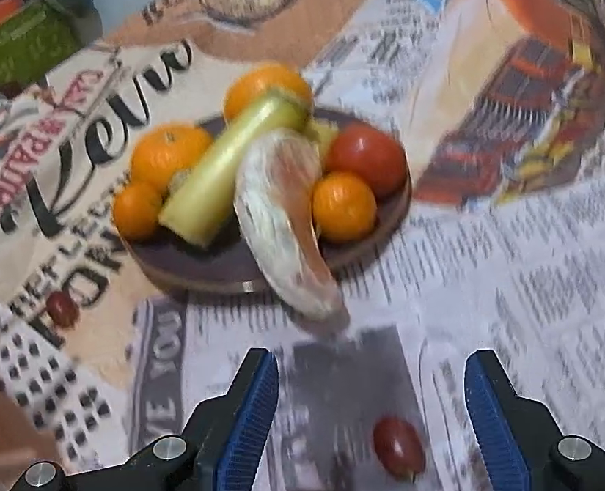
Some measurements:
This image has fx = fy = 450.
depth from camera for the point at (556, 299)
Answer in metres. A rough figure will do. 0.21 meters.
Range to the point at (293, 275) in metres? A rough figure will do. 0.20 meters.
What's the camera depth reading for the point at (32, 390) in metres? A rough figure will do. 0.22 meters.
